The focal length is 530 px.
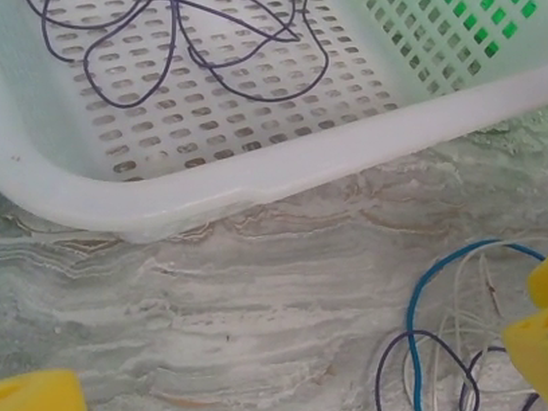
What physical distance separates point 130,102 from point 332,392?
17.2 centimetres

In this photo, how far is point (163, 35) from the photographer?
0.990 feet

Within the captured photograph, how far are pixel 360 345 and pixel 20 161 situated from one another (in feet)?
0.548

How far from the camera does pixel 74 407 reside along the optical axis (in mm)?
96

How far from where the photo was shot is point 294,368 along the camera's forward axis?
0.764ft

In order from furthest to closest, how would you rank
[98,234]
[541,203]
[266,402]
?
[541,203], [98,234], [266,402]

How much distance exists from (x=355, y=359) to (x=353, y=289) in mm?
34

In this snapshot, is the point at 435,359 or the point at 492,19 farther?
the point at 492,19

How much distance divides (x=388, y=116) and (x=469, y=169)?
160 millimetres

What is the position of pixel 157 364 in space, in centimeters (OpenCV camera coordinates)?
(-4.7, 6.6, 22.2)

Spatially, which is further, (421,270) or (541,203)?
(541,203)

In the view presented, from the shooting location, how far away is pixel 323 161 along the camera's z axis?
15.9 cm

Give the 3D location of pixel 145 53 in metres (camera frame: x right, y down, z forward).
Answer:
(-0.069, -0.083, 0.293)

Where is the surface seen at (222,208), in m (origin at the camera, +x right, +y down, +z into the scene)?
(-0.014, 0.001, 0.149)

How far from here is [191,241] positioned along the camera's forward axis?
0.253 metres

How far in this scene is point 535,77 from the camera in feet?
0.666

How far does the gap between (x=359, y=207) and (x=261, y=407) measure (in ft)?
0.376

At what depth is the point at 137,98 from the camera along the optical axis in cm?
27.7

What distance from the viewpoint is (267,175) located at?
0.152 meters

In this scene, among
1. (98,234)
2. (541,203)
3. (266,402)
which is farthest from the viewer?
(541,203)

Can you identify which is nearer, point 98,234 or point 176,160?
point 98,234

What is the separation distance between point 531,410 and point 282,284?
13.6cm

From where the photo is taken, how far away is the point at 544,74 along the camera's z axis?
206mm
